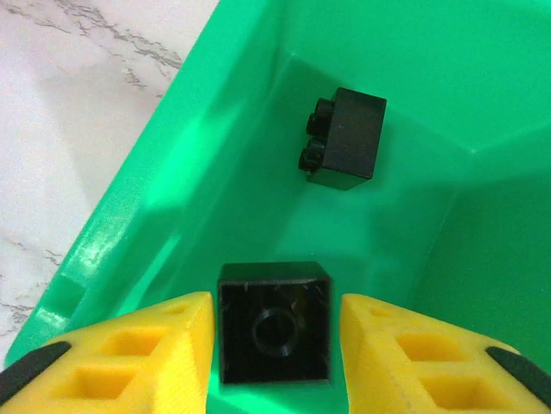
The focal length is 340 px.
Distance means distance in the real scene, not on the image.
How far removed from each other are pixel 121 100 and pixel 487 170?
0.162m

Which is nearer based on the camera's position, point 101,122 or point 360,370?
point 360,370

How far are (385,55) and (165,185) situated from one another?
93mm

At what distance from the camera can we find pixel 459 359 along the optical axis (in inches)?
2.45

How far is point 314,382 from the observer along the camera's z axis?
0.084 meters

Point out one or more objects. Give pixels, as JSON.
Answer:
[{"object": "black brick", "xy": [275, 322]}]

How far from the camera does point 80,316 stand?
69 millimetres

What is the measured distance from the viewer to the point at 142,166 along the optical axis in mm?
71

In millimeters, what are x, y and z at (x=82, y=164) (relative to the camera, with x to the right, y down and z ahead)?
(-84, -18, 147)

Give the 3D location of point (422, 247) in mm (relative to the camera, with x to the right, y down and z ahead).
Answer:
(67, 19, 152)

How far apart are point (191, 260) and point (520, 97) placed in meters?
0.135

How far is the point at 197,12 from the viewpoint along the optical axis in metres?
0.158

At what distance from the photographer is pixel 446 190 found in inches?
6.10

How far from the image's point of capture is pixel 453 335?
6.9cm

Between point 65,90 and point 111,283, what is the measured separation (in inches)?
4.52

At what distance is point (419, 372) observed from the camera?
58 mm

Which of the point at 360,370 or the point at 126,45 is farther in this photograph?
the point at 126,45

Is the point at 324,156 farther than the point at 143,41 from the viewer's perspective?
No
